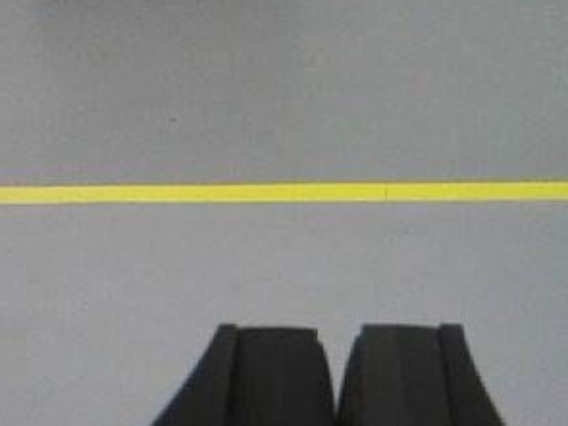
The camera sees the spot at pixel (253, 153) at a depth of 1.8 meters.
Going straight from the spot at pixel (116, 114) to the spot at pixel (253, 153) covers 0.3 meters.
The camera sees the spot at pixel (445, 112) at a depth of 1.9 meters.
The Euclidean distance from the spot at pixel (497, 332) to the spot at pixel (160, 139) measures 0.8 meters.
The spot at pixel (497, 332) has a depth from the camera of 1.4 meters.
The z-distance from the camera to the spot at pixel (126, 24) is 2.4 meters.
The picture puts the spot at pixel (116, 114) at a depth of 2.0 meters.
